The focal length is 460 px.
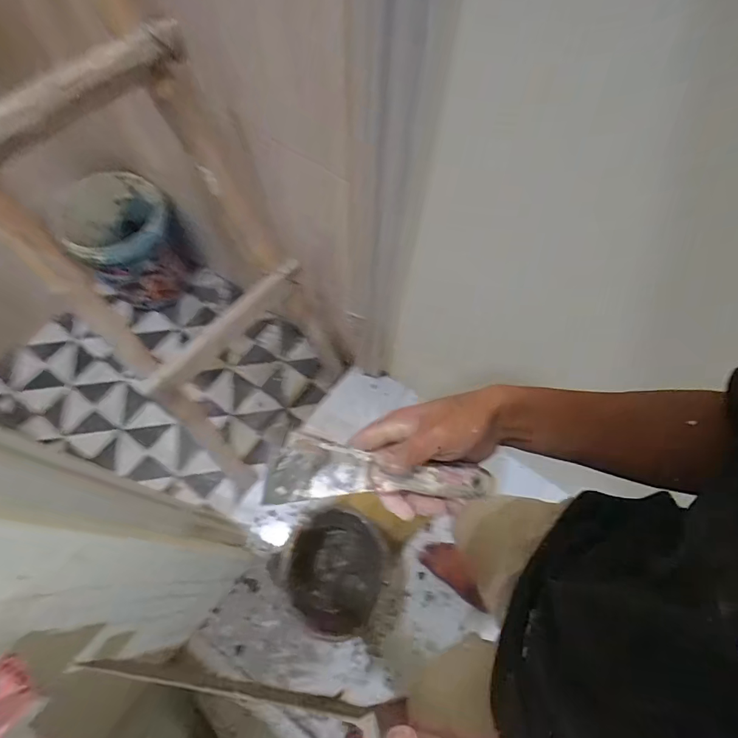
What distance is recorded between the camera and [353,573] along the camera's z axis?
1259mm

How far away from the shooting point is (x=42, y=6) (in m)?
1.00

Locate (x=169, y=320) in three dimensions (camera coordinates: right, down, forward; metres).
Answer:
(-0.729, -0.179, 1.669)

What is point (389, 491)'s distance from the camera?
386 millimetres

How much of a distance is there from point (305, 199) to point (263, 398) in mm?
735

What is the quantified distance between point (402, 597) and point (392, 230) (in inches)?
38.29

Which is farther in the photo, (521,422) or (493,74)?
(521,422)

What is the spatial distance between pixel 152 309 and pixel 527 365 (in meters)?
1.30

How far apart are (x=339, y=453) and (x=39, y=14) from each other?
50.82 inches

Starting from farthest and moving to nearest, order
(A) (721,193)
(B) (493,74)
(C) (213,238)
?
(C) (213,238), (A) (721,193), (B) (493,74)

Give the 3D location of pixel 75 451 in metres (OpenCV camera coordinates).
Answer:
(-0.917, 0.259, 1.429)

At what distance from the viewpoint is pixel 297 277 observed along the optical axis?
115.7 cm

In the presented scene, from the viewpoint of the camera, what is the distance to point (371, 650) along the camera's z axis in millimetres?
1197

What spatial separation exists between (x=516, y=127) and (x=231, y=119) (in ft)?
2.23

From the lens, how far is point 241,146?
3.191 feet

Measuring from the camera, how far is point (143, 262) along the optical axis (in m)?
1.46

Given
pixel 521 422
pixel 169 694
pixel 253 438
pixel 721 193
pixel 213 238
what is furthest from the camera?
pixel 213 238

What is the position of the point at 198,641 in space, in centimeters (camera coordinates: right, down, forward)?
(-44.2, 70.7, 118.4)

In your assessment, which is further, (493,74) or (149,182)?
(149,182)

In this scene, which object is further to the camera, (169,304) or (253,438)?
(169,304)

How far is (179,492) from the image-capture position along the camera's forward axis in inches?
54.98

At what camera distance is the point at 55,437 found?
1423 millimetres

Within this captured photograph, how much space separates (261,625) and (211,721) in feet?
0.74
